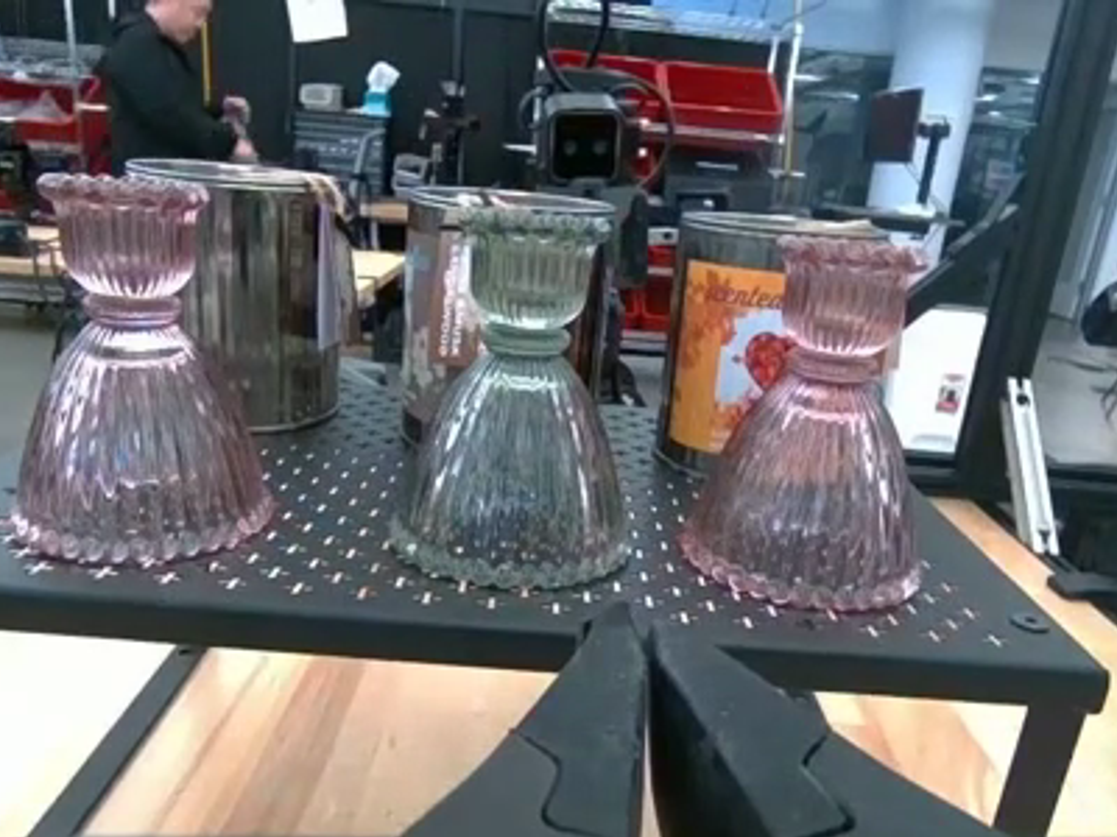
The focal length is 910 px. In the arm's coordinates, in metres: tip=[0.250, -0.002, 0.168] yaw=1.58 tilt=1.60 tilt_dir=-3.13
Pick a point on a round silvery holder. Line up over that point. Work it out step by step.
Round silvery holder: at (512, 511)
Spot straight below the gripper: below the picture
Error right in the picture ≈ -0.022 m
Error up in the picture ≈ 0.119 m
Picture right, in the arm's axes = (cos(yaw), sin(yaw)) = (cos(1.58), sin(1.58)) = (-0.009, 1.000)
Picture up, in the arm's axes = (-sin(yaw), cos(yaw)) = (-1.000, -0.009)
Move = error right · picture right + error up · picture up = -0.022 · (-0.009, 1.000) + 0.119 · (-1.000, -0.009) = (-0.119, -0.023) m
Target = tip + move = (0.250, -0.002) + (-0.119, -0.023) = (0.131, -0.025) m
Distance to move = √((-0.119)² + (-0.023)²) = 0.121 m
Lined up before the move (within 0.02 m)? 0.121 ≥ 0.02, so no
